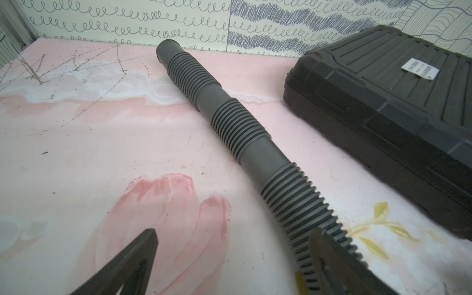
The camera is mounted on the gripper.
Prompt: is the black ribbed tool case at <395, 117> more right than the gripper fingers
(A) Yes (B) No
Response: A

Prompt: Forward distance along the approach axis, fingertips to the black ribbed tool case at <395, 117>?
(A) 189 millimetres (B) 105 millimetres
Response: B

Prompt: How far is the black ribbed tool case at <395, 117> displaced vertically from the end effector's aim, in the end effector frame?
(A) 33 millimetres down (B) 33 millimetres up
Response: B

